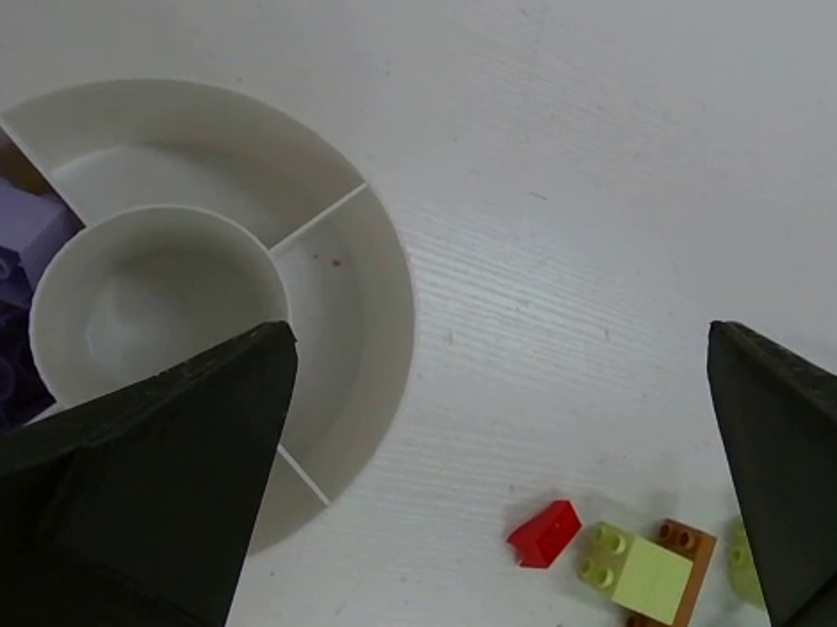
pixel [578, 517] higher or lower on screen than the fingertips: lower
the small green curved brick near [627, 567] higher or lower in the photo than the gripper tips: lower
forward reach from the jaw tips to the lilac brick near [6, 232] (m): 0.045
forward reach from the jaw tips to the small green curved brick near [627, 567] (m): 0.012
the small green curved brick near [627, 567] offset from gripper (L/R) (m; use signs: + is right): 0.055
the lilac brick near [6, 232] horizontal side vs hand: left
